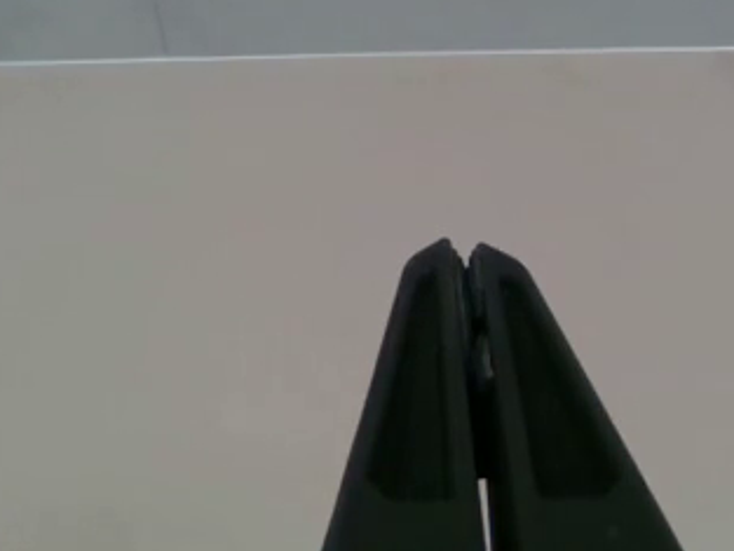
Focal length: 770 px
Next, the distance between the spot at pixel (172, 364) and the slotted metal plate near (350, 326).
not found
At which pixel can you see the countertop, and how far away, in cm?
(15, 338), 41.5 cm
